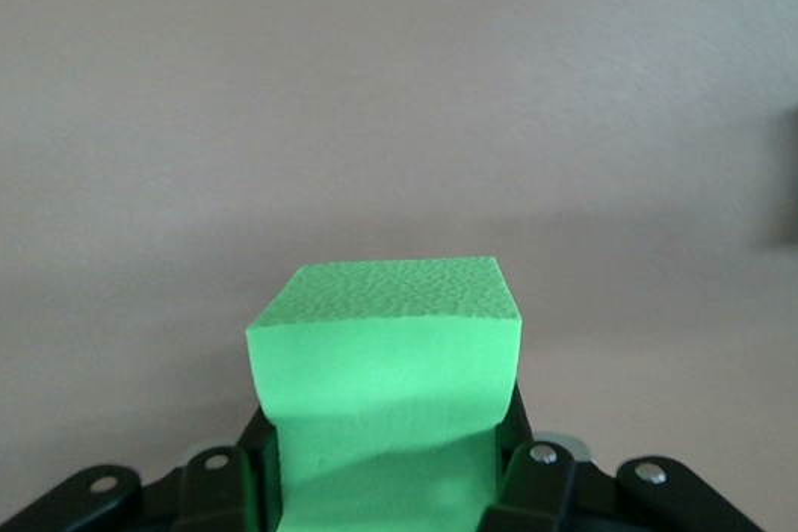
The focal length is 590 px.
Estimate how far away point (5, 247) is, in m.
0.289
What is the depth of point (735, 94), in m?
0.269
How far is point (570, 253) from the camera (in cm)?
27.7
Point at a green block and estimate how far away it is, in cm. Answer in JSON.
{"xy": [384, 360], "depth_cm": 12.6}
